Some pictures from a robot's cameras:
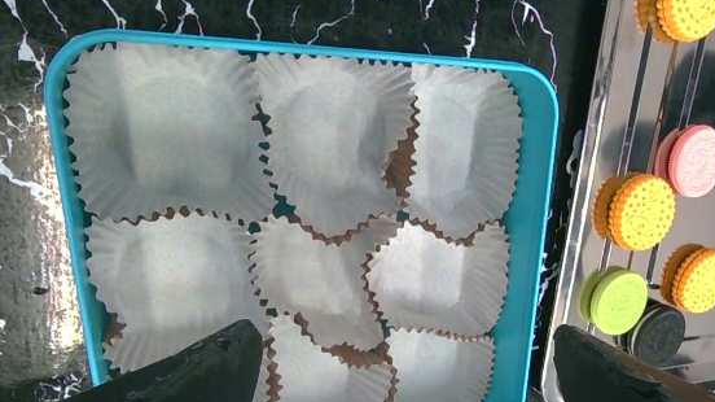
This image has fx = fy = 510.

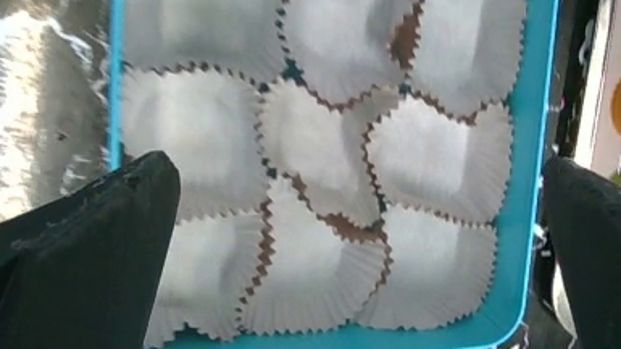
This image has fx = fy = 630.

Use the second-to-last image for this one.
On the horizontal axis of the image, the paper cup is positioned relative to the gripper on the left.
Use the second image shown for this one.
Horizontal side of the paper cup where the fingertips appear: left
